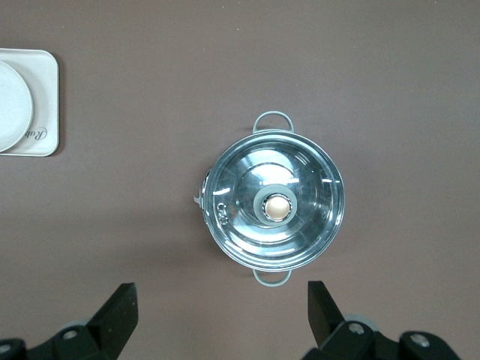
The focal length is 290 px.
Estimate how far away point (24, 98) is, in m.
0.61
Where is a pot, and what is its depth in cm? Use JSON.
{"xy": [271, 199], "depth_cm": 44.9}
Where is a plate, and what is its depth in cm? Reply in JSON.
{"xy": [16, 97], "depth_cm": 60.7}
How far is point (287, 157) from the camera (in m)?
0.56
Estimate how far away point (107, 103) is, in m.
0.61
